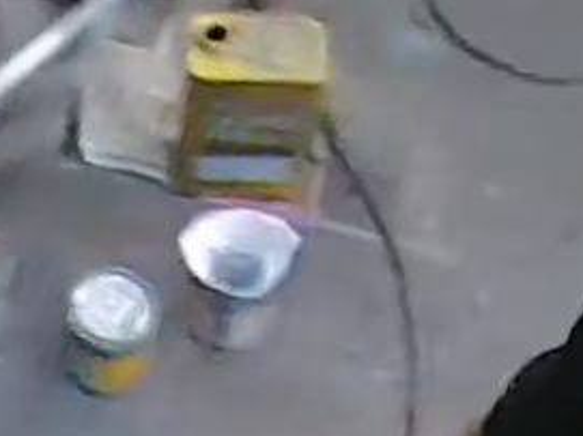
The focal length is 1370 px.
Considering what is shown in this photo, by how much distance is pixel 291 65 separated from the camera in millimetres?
1547

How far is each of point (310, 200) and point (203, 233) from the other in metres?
0.177

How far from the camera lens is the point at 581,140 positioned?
181.1 centimetres

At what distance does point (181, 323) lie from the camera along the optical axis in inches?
58.63

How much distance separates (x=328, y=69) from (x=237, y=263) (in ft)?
0.816

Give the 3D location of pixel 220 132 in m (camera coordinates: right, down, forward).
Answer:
(-0.082, -0.099, 1.580)

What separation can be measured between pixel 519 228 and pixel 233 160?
38.6cm

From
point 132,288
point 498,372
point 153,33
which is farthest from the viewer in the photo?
point 153,33

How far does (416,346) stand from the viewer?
158.3 cm

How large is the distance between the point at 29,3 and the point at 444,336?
0.653 metres

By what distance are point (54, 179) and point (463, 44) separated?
548 mm

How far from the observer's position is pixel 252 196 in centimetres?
166.5

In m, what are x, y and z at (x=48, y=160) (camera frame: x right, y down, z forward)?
(-0.302, -0.073, 1.690)

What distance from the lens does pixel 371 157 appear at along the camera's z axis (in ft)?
5.458

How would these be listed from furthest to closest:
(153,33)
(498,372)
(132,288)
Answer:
(153,33), (498,372), (132,288)

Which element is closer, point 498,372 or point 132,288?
point 132,288

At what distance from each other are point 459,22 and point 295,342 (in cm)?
50.4

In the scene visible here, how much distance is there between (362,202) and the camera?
1.662 meters

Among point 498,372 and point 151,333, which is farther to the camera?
point 498,372

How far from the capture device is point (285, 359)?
5.023 ft

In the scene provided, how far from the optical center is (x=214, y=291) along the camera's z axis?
4.928ft

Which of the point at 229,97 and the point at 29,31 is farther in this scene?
the point at 29,31

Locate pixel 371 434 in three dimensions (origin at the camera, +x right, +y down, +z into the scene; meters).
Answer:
(0.089, 0.243, 1.547)
